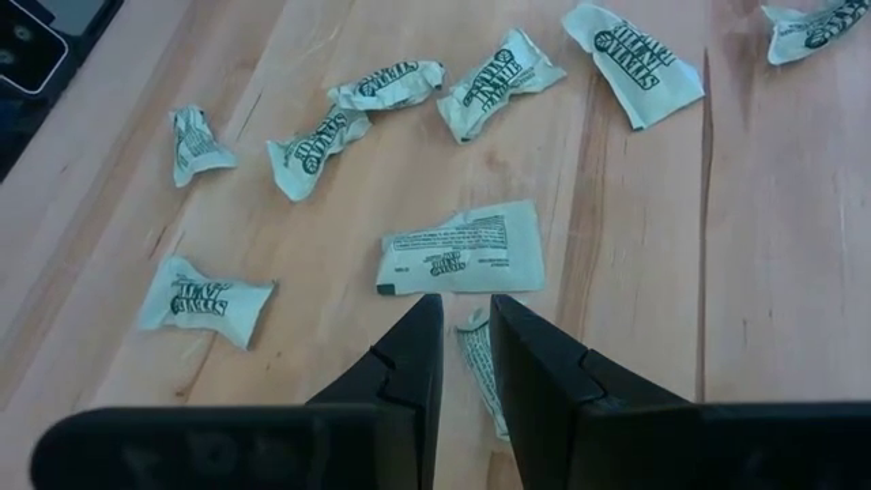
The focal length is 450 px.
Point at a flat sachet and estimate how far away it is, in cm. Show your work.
Position in the image: (463, 252)
Edges: (379, 266), (541, 244)
Span in pixels = √((541 − 379)² + (266 − 244)²) = 163 px
Physical span ≈ 6.0 cm
Depth = focal length × physical span ÷ span in pixels = 450 × 6.0 ÷ 163 = 16.6 cm
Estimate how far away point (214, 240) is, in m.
0.201
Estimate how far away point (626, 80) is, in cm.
17.7
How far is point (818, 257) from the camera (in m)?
0.139
